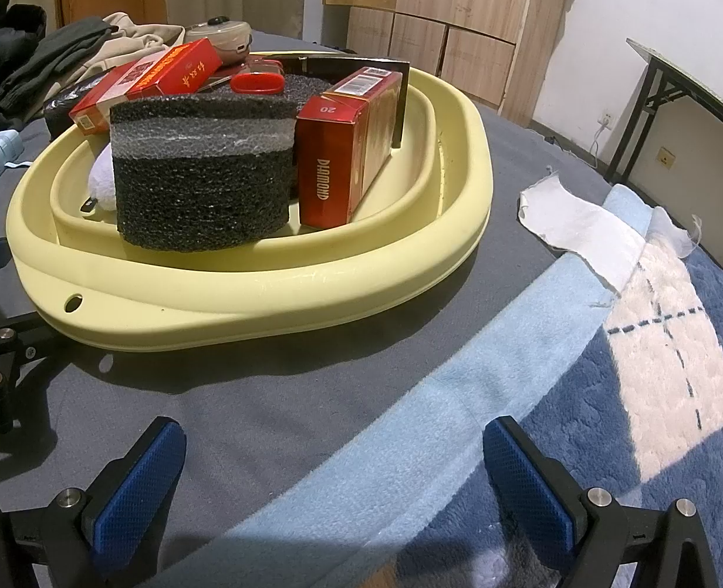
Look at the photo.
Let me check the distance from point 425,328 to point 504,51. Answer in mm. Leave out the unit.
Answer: 1657
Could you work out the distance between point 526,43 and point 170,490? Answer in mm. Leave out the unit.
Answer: 1791
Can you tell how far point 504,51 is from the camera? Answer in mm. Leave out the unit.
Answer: 1237
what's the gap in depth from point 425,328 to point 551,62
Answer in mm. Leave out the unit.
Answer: 1263
